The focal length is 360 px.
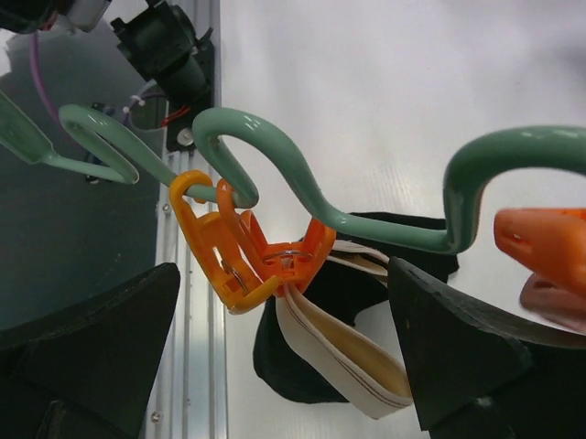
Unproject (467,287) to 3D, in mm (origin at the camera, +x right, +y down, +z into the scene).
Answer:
(163, 62, 339)

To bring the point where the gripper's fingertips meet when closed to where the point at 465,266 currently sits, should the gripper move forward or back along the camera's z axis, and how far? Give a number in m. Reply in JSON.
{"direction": "forward", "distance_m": 0.197}

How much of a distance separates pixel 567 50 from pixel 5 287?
75.1 centimetres

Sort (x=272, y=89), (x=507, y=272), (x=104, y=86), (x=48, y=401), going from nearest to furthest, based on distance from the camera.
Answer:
(x=48, y=401) → (x=507, y=272) → (x=272, y=89) → (x=104, y=86)

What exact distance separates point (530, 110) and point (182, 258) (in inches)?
16.71

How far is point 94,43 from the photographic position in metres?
0.63

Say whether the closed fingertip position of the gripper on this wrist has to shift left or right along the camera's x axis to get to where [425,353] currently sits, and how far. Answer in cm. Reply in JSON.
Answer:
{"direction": "right", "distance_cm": 4.4}

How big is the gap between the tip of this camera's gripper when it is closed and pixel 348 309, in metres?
0.21

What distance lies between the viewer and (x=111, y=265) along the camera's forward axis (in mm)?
450

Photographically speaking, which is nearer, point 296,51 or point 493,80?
point 493,80

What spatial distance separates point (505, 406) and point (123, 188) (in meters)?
0.51

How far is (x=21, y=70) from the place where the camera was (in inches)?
26.02

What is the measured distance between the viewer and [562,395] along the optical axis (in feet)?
0.18

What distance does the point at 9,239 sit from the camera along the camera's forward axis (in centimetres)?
51.0

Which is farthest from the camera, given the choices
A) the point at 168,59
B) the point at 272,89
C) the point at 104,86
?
the point at 104,86

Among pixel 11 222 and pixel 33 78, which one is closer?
pixel 11 222

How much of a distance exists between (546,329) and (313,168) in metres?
0.37

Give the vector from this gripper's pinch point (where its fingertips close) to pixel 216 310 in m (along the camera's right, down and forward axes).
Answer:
(-0.080, 0.077, 0.244)

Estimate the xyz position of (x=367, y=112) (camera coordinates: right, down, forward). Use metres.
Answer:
(0.089, -0.133, 0.440)

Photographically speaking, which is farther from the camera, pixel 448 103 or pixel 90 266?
pixel 90 266

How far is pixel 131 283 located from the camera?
0.11m

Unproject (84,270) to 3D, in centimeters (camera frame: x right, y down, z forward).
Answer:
(-26.8, 6.1, 45.8)

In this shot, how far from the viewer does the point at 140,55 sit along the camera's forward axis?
0.41 m

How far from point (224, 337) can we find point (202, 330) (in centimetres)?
2.7

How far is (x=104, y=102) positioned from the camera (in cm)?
56.7

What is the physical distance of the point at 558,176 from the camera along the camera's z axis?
0.35 meters

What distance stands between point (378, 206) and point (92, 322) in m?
0.34
